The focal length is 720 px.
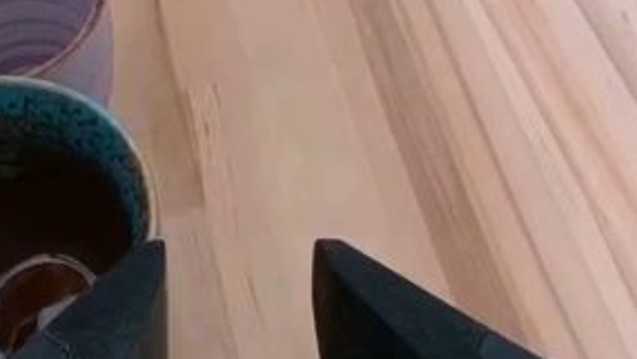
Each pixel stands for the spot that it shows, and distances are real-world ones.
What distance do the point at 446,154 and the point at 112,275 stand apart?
1.113ft

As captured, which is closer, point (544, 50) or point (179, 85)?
point (179, 85)

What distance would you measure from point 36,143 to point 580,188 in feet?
0.969

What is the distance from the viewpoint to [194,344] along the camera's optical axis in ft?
1.128

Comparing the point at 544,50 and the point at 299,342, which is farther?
the point at 544,50

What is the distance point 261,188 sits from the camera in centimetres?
38.7

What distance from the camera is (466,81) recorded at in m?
0.440

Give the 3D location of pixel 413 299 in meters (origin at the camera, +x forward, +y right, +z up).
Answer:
(0.088, 0.010, -0.014)

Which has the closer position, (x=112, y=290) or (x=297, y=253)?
(x=112, y=290)

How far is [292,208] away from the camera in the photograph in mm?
384

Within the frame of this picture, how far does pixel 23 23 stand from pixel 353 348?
0.828 ft

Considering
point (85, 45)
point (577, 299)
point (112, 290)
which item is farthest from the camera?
point (577, 299)

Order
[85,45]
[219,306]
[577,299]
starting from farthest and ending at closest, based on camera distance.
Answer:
[577,299] > [219,306] > [85,45]

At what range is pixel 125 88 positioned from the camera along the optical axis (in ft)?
1.317

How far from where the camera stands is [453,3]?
1.529 ft

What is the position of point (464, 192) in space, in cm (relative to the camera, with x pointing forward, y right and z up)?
(40.5, 7.5, -0.7)

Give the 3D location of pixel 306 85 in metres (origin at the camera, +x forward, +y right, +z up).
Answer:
(0.421, -0.008, 0.054)

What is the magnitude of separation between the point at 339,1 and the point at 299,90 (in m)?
0.073

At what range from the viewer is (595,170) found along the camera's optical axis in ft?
1.396

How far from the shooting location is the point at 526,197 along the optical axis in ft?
1.348

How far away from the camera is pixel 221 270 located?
0.362 m

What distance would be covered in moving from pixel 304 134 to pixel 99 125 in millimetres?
195

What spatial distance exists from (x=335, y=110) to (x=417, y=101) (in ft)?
0.158
